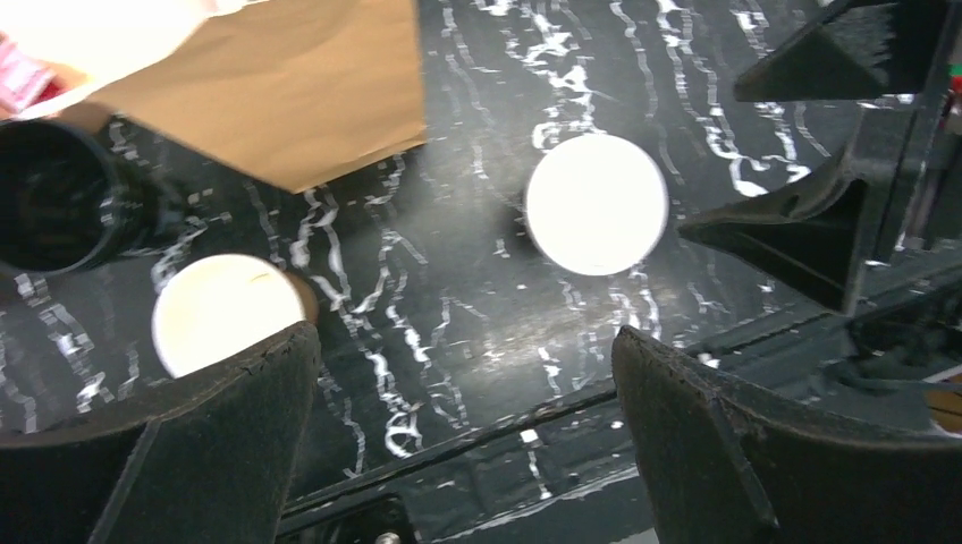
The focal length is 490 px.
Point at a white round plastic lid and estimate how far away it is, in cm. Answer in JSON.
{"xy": [596, 198], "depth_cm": 30.1}
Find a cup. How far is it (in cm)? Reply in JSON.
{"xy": [231, 300], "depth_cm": 35.5}
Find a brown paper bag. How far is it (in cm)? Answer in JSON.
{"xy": [285, 91], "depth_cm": 20.6}
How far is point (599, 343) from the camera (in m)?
0.408
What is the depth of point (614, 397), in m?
0.414
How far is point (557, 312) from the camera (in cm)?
40.5
